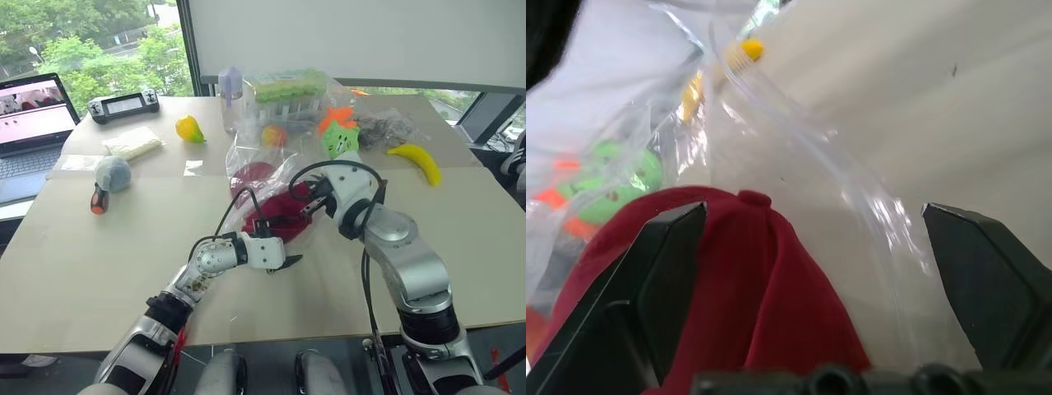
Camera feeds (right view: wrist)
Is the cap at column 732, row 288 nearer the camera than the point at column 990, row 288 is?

No

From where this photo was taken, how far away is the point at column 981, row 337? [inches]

Approx. 2.9 inches

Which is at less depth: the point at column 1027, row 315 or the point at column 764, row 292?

The point at column 1027, row 315

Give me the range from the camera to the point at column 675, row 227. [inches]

Approx. 3.0 inches

